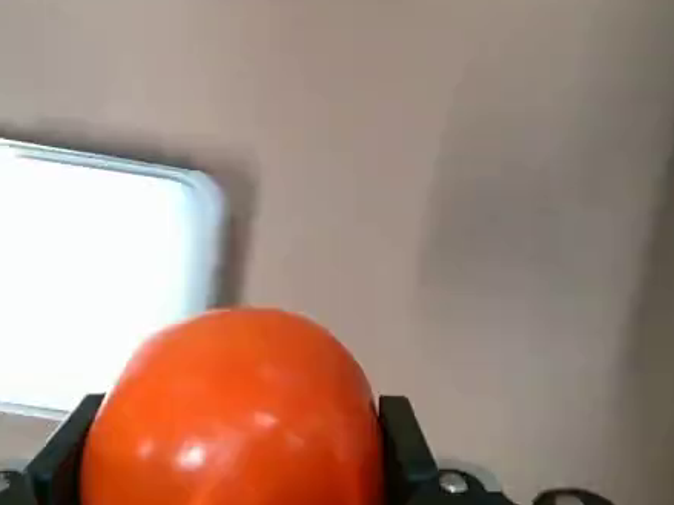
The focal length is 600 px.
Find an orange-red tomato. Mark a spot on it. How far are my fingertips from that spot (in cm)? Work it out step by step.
Where the fingertips would meet: pixel (248, 411), depth ≈ 15.6 cm
Orange-red tomato: pixel (234, 458), depth ≈ 11.6 cm
Forward = object depth - fingertip depth = 11.6 - 15.6 = -4.0 cm
Right of the fingertips ≈ -0.1 cm
Down from the fingertips ≈ -0.5 cm
Straight-line distance = √(forward² + right² + down²) = √((-4.0)² + (-0.1)² + (-0.5)²) = 4.0 cm
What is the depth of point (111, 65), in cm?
34.0
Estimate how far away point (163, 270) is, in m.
0.32
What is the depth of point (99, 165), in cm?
31.2
